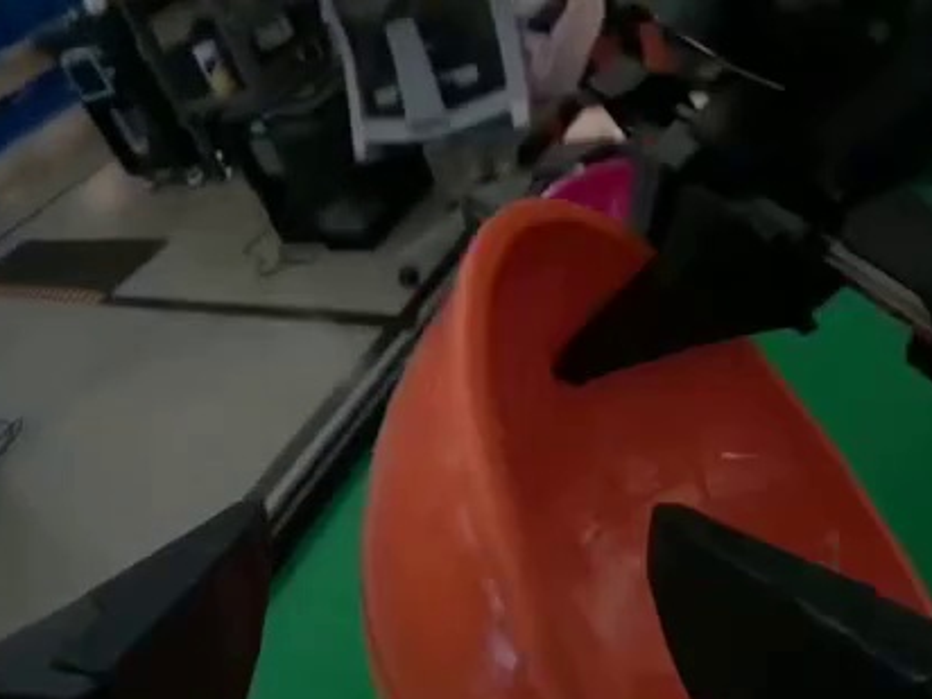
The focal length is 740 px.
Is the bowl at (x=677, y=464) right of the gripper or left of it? right
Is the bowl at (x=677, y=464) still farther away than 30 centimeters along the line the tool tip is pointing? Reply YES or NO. NO
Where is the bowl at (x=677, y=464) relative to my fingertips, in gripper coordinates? right: 8.1 centimeters, down: 4.6 centimeters, forward: 13.3 centimeters
